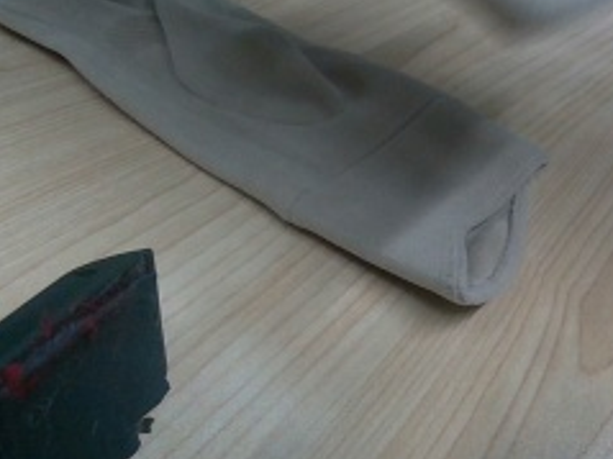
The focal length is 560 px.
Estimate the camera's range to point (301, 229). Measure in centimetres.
17 cm
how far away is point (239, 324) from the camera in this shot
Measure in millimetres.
144 mm
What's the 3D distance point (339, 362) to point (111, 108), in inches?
5 in
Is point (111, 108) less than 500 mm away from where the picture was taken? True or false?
True
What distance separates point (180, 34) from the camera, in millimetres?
230 mm
